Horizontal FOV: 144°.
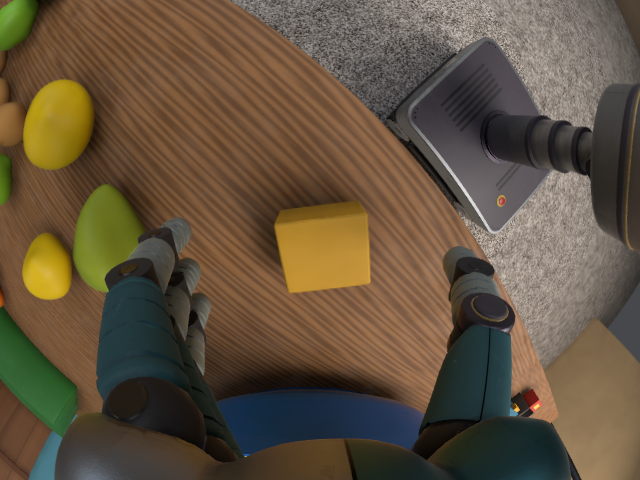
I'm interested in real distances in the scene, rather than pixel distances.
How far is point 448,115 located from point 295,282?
0.78 meters

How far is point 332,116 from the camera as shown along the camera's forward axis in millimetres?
243

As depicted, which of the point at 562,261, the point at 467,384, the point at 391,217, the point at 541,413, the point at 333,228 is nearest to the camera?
the point at 467,384

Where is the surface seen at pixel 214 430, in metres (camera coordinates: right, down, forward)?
(-0.040, 0.073, 0.072)

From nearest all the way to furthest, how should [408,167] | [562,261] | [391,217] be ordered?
[408,167], [391,217], [562,261]

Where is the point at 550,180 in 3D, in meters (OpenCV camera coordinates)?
(1.376, -0.355, 1.043)

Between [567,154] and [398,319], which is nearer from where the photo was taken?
[398,319]

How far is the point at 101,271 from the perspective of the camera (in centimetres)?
20.4

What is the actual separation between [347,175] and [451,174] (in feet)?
2.24

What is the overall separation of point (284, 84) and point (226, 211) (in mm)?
156

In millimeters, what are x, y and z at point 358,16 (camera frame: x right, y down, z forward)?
(162, -940, 767)

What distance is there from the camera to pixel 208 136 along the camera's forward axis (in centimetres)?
24.6

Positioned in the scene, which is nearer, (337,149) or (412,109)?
(337,149)

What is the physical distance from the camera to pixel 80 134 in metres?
0.19

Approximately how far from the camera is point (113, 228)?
226mm

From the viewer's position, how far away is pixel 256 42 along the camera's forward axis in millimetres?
206

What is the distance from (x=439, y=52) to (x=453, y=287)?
1.17 meters

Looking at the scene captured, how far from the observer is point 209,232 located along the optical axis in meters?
0.29

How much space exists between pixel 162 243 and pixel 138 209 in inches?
7.97

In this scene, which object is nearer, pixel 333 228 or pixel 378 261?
pixel 333 228

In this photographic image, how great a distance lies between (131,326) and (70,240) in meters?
0.44

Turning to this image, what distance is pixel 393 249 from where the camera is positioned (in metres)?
0.30

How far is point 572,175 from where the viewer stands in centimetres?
102.2
